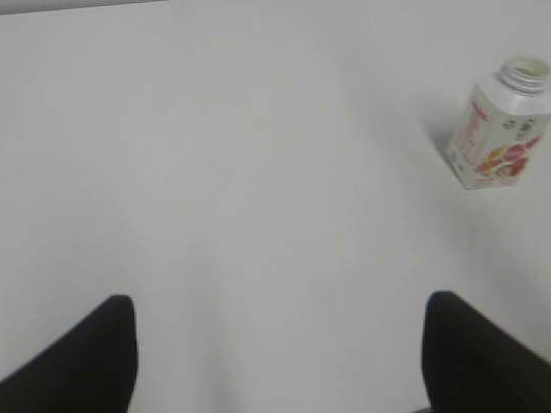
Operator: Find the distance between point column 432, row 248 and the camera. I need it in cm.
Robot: 39.7 centimeters
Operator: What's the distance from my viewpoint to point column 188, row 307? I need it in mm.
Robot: 358 millimeters
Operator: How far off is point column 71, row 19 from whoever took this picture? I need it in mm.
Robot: 580 millimeters
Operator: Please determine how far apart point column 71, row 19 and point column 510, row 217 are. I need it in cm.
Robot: 50.8 centimeters
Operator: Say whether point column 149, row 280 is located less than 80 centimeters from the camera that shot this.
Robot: yes
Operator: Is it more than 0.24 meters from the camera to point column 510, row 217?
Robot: yes
